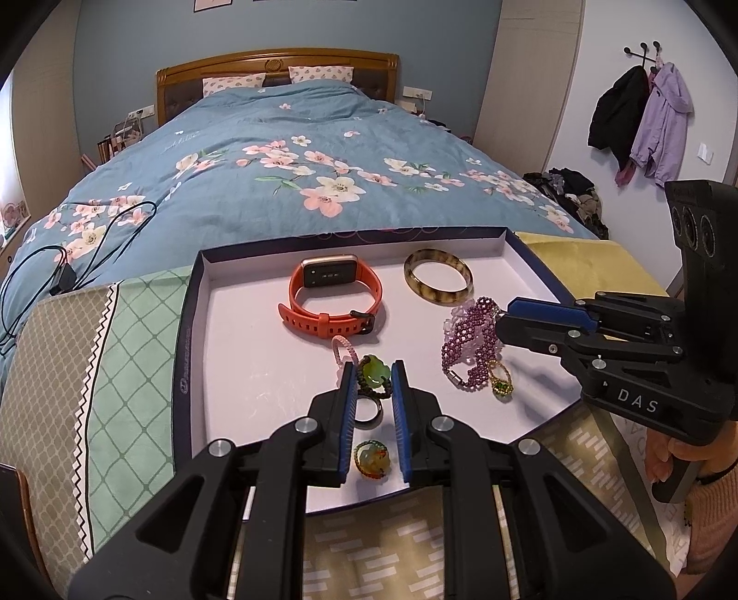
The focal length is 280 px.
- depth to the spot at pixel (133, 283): 192 mm
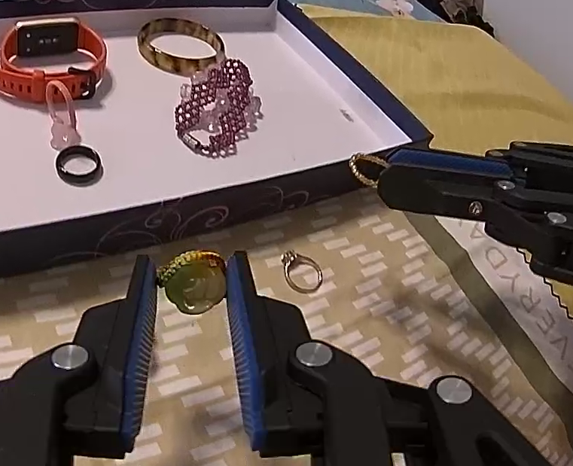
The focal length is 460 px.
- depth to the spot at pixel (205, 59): 284 mm
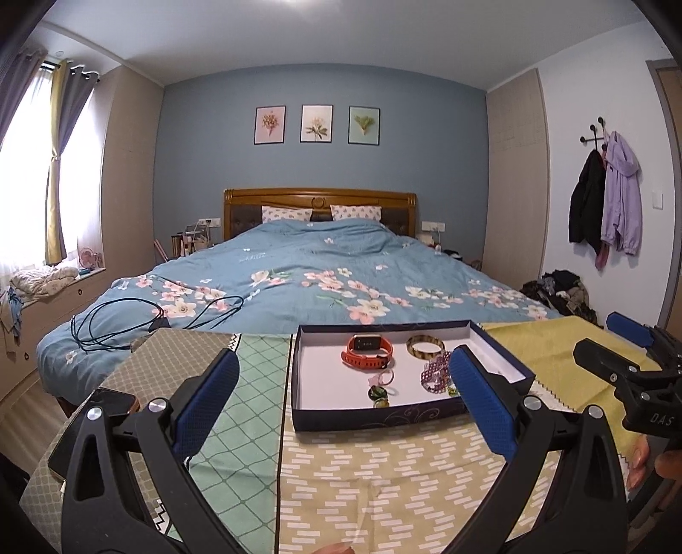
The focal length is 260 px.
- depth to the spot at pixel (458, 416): 242 mm
